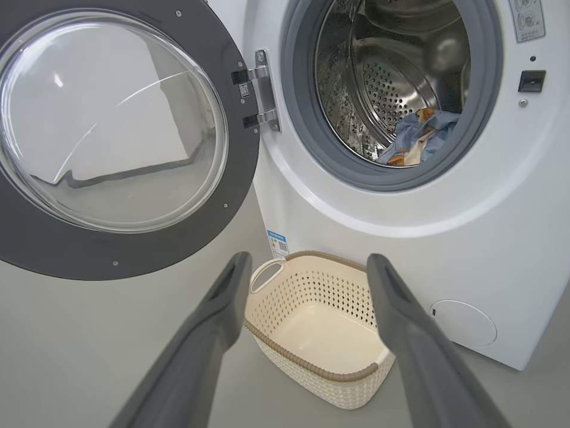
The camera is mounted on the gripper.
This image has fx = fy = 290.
[request] Estimate depth: the point at 40,286. Report lengths in m.
[reply] 0.924 m
[request] Find the distance between the point at 186,227 and the camera. Report lengths in m.
[reply] 0.502 m
[request] What's the depth of the point at 93,335 in this frame? Report lengths in m.
[reply] 0.703 m
[request] depth of the point at 490,378
Report lengths in m.
[reply] 0.450 m
